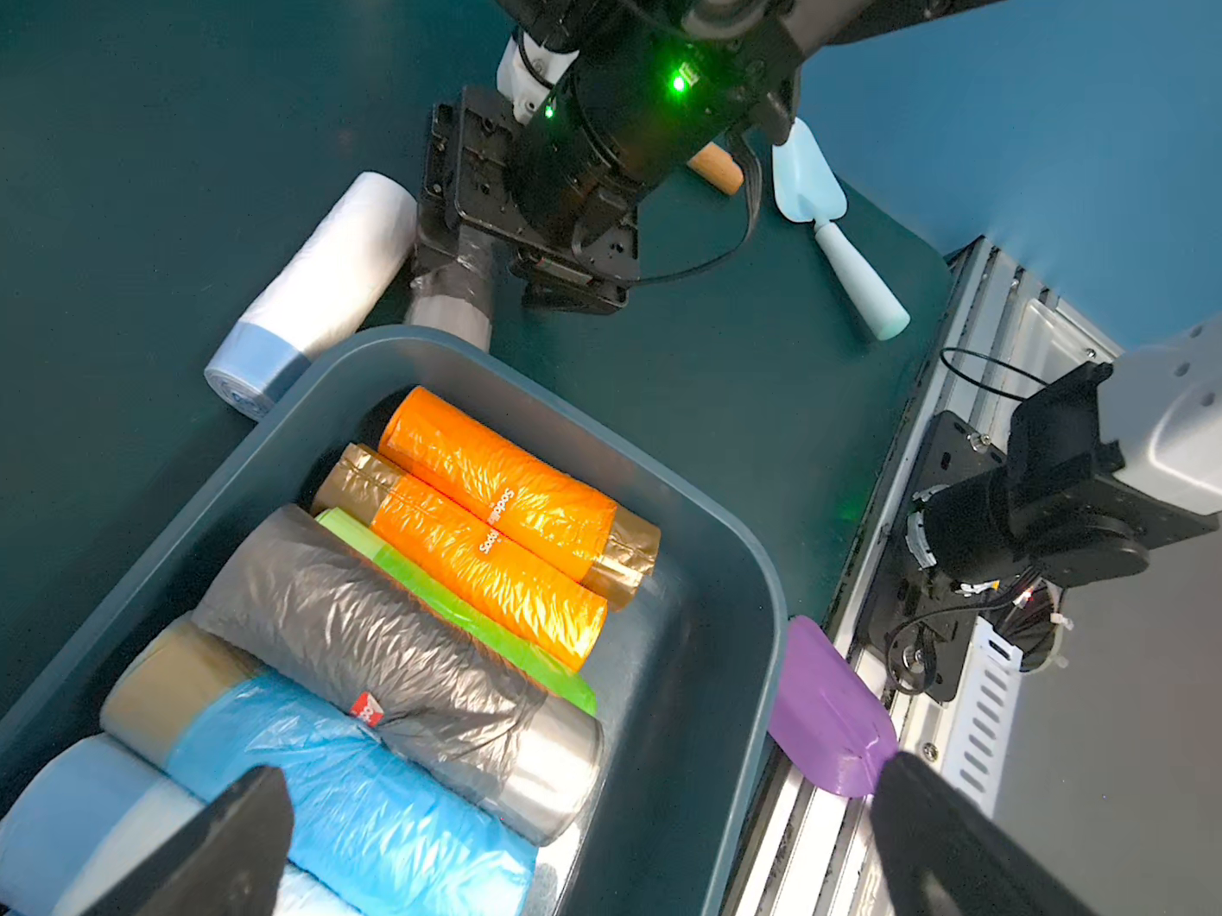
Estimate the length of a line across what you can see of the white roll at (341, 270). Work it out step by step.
Real size: about 14.9 cm
Edge pixels: (230, 403), (408, 192)
Size in pixels = sqrt((408 - 230)^2 + (403 - 192)^2) = 276 px
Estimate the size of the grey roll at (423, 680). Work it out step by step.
Real size: about 15.2 cm
Edge pixels: (231, 556), (592, 789)
Size in pixels = sqrt((592 - 231)^2 + (789 - 556)^2) = 430 px
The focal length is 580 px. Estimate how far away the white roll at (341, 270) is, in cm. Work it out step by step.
Distance from the camera = focal length * real size / size in pixels = 580 * 14.9 / 276 = 31.3 cm
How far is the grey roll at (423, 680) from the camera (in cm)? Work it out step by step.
Distance from the camera = focal length * real size / size in pixels = 580 * 15.2 / 430 = 20.5 cm
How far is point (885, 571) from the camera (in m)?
0.387
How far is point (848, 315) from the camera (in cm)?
47.4
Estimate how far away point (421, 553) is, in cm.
27.2
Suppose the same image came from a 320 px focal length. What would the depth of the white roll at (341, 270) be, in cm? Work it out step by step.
Distance from the camera = focal length * real size / size in pixels = 320 * 14.9 / 276 = 17.3 cm
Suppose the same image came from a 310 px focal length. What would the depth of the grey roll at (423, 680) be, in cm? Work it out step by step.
Distance from the camera = focal length * real size / size in pixels = 310 * 15.2 / 430 = 11.0 cm
